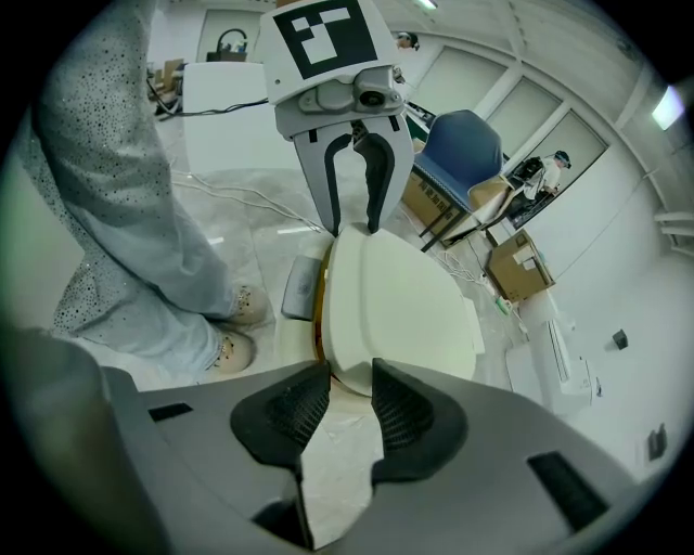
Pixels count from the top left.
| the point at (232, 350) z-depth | 377 millimetres |
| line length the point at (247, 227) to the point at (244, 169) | 497 millimetres |
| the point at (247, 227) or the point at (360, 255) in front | The point at (360, 255) |
